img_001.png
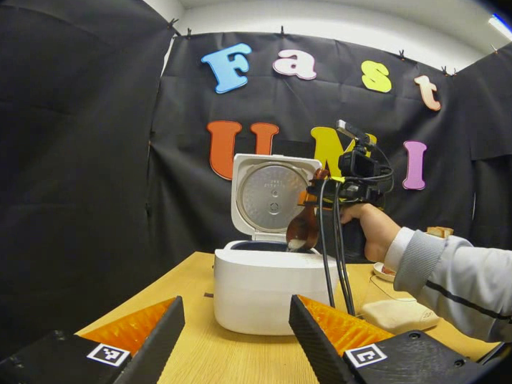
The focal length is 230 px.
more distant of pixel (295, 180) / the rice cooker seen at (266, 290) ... Pixel (295, 180).
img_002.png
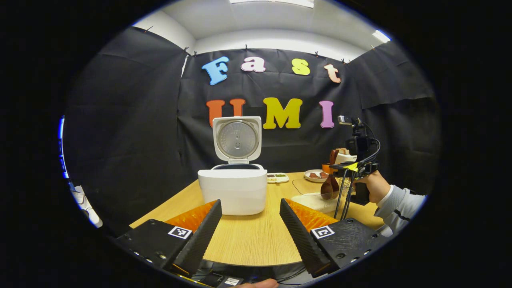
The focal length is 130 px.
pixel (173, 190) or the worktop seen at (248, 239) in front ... The worktop seen at (248, 239).
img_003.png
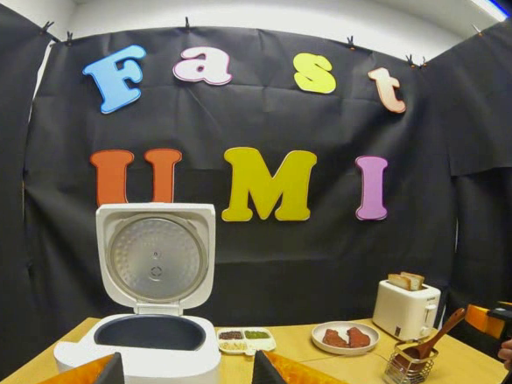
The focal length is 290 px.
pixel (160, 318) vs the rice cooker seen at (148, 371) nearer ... The rice cooker seen at (148, 371).
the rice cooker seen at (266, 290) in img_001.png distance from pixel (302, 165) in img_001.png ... 35 cm.
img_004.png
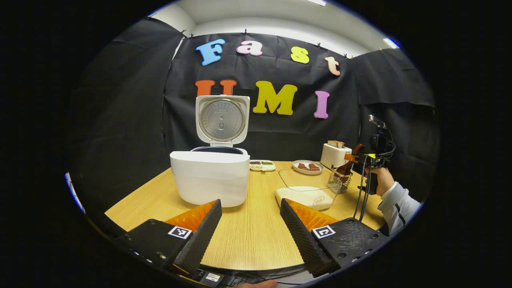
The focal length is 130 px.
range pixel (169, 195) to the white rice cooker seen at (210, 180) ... 20 cm.
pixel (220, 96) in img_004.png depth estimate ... 46 cm.
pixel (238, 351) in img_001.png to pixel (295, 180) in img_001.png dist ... 45 cm.
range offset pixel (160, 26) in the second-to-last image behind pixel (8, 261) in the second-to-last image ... 36 cm.
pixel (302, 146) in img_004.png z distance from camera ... 96 cm.
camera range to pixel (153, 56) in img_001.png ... 81 cm.
